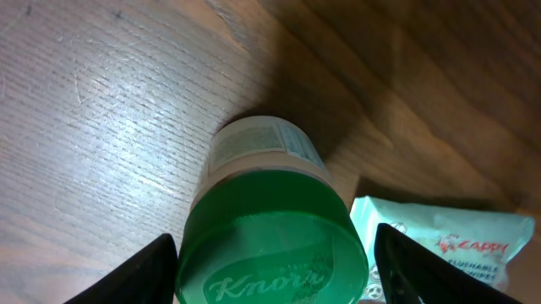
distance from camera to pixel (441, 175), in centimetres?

I'd say 18.1 cm.

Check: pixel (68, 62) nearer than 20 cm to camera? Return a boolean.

true

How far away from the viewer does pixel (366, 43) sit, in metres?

That's 0.138 m.

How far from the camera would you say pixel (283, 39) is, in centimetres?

Approximately 13.4 cm.

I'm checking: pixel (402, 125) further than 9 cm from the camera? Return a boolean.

true

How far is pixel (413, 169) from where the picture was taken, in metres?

Approximately 0.177 m.

